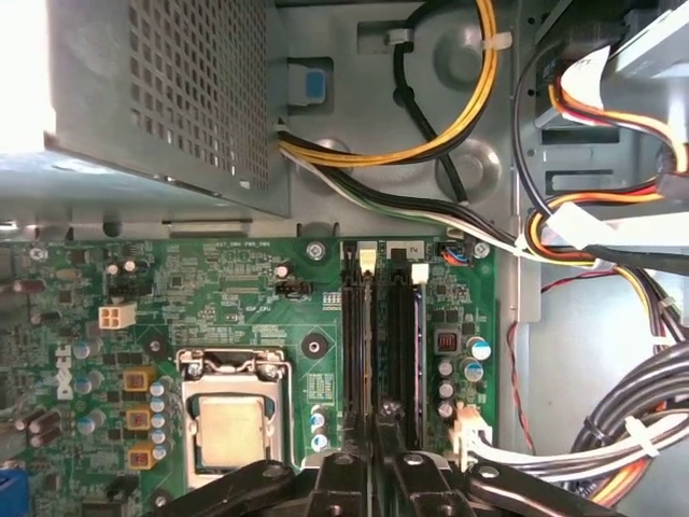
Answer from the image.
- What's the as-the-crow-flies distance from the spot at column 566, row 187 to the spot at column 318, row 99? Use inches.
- 4.7 in.
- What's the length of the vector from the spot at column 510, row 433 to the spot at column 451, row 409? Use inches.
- 1.6 in.
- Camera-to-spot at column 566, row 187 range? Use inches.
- 7.4 in.
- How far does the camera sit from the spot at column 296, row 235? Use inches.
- 7.9 in.
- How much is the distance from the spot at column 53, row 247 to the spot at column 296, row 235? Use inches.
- 4.6 in.
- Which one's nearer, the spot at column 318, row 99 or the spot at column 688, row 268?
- The spot at column 688, row 268.
